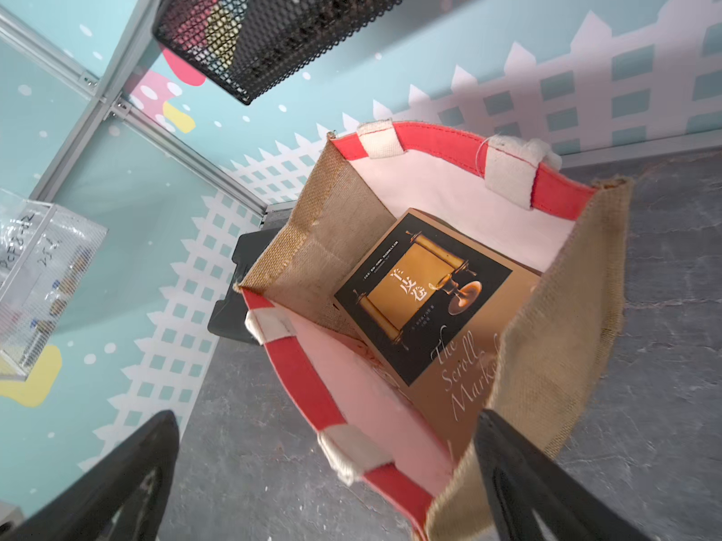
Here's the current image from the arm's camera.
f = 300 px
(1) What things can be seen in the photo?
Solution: Fabric bag, book, black mesh basket, clear plastic container, metal frame, patterned wall
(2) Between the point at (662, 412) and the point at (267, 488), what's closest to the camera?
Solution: The point at (662, 412).
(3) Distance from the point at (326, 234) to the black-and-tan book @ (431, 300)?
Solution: Around 5 inches.
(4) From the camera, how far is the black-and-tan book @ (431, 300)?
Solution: Around 12 inches.
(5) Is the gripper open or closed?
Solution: It is open.
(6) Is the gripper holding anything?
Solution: No, nothing appears to be held between the gripper's fingers.
